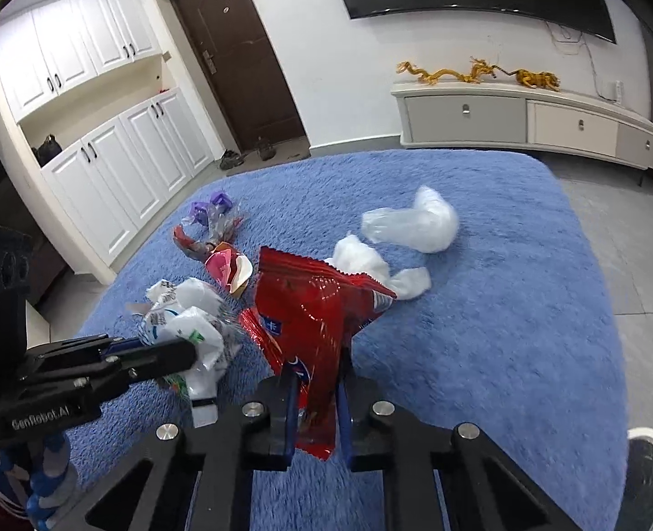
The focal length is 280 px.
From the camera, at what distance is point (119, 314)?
279 mm

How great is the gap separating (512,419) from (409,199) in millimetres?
211

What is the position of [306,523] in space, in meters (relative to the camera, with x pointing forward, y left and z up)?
(0.092, 0.008, -0.125)

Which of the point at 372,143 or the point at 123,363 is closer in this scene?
the point at 123,363

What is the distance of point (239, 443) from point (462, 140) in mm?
1403

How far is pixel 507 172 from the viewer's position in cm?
25.1

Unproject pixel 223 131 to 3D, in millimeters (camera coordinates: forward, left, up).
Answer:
(2252, 935, 1258)

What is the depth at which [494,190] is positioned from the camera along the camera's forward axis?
0.234 m

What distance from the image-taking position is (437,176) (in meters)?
0.278

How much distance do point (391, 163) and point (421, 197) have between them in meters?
0.131

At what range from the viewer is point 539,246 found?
0.563ft

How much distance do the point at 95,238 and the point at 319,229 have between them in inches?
71.25

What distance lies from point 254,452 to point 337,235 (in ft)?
0.677

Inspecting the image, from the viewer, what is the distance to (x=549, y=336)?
0.124 metres

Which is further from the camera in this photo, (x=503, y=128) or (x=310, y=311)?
(x=503, y=128)

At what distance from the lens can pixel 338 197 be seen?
30.0 cm

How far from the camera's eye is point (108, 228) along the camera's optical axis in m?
1.415

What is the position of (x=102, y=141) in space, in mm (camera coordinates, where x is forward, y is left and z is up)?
(1280, 1479, 874)

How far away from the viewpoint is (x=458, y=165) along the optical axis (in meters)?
0.285

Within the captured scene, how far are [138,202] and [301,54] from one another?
146.5 centimetres

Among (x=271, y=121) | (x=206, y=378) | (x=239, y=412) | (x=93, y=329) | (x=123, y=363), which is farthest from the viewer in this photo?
(x=271, y=121)

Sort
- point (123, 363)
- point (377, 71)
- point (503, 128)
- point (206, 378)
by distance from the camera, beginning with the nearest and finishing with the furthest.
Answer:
1. point (123, 363)
2. point (206, 378)
3. point (503, 128)
4. point (377, 71)

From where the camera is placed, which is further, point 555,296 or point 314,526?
point 555,296
